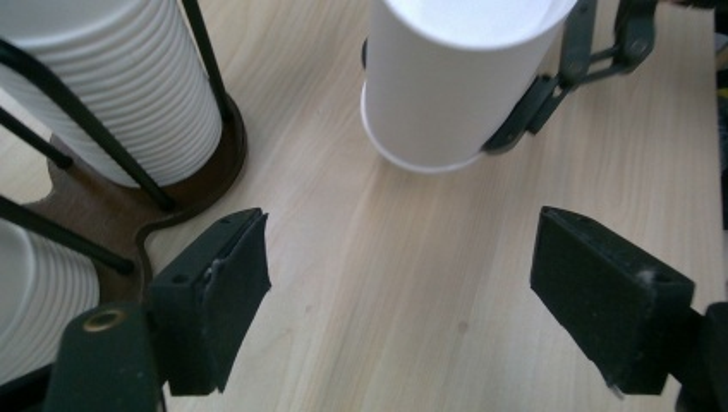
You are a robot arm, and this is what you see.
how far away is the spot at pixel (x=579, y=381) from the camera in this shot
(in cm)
20 centimetres

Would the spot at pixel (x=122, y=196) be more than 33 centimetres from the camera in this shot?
no

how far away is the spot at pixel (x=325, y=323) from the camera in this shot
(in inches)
8 inches

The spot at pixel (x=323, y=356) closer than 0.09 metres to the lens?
no

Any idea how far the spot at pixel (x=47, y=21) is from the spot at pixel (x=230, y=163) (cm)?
11 centimetres

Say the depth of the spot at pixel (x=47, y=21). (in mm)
112 millimetres

